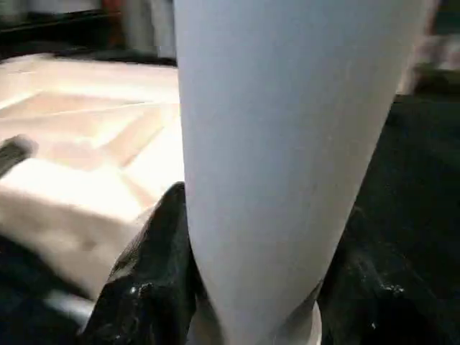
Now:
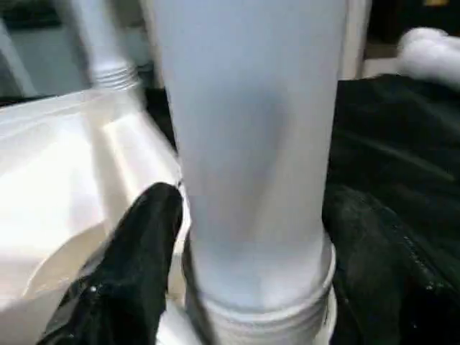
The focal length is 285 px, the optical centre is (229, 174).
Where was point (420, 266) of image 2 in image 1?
on the gripper
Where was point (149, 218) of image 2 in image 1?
on the gripper
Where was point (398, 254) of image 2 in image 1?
on the gripper
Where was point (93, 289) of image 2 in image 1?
on the gripper
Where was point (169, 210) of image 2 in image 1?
on the gripper
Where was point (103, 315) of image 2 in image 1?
on the gripper
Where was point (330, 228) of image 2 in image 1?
on the gripper
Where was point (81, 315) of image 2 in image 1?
on the gripper
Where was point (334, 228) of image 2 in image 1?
on the gripper
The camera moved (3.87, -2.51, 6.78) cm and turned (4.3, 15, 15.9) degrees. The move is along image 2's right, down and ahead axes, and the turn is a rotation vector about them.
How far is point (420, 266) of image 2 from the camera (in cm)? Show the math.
Same point in image 1: it moves with the camera, so can't triangulate
Depth ≈ 5.7 cm
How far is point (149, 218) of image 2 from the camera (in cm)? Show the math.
Same point in image 1: it moves with the camera, so can't triangulate
Depth ≈ 6.9 cm
